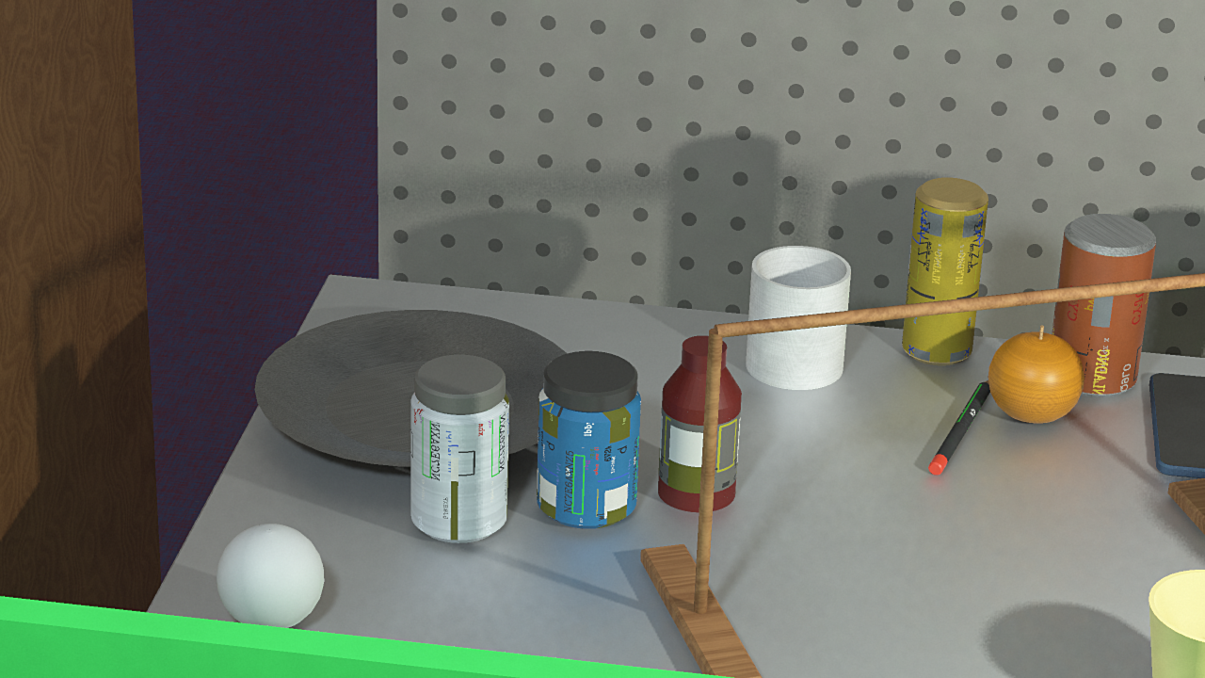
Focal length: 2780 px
Compute the depth of the bottle seen at x=689, y=431 in camera coordinates.
A. 112 centimeters B. 185 centimeters
B. 185 centimeters
From the camera, how far is the ball seen at x=270, y=576?
A. 278 centimeters B. 170 centimeters
B. 170 centimeters
How far away from the viewer does the can seen at x=944, y=267 sit?
A. 370 centimeters B. 204 centimeters C. 674 centimeters
B. 204 centimeters
How far is the bottle seen at x=689, y=431 to the ball seen at x=270, y=576?
A. 31 centimeters B. 61 centimeters
A. 31 centimeters
